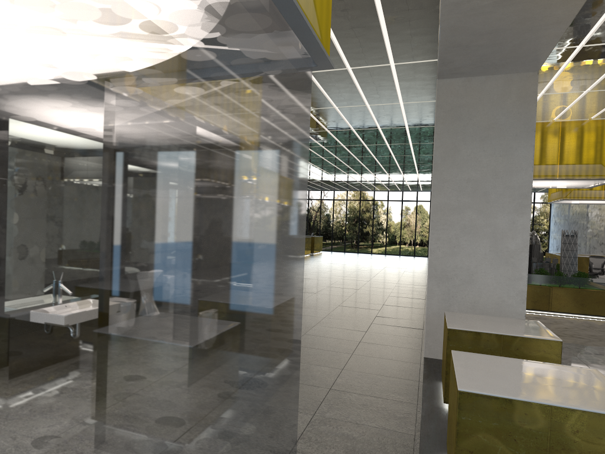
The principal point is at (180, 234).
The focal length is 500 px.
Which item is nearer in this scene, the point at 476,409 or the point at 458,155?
the point at 476,409

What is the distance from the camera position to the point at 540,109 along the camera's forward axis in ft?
45.5

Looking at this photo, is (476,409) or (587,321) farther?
(587,321)

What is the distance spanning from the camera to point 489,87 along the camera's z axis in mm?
9293

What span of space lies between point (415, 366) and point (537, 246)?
1330 centimetres

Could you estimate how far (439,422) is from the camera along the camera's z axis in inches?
256

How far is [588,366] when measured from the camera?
31.5 ft

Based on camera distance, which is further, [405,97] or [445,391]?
[405,97]

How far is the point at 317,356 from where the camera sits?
954 cm

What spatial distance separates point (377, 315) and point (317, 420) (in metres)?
8.73

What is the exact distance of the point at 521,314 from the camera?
9107 mm

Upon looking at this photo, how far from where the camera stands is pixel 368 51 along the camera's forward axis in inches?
385

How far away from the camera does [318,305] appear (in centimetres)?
1568

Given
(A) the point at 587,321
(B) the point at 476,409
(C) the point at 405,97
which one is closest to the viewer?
(B) the point at 476,409

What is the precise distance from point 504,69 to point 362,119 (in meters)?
7.09

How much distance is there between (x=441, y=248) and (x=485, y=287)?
1.02m

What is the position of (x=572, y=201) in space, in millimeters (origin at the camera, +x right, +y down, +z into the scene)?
(19365, -1645, 24850)

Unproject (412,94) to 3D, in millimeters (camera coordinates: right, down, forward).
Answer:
(5945, -3562, 12853)

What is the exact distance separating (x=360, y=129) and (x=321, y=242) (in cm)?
2977

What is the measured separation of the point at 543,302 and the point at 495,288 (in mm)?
8566

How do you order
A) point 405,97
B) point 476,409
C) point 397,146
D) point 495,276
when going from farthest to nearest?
point 397,146, point 405,97, point 495,276, point 476,409

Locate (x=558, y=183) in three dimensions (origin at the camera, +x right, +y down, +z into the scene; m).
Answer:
(12.39, -1.67, 16.49)

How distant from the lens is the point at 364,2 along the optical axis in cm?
768
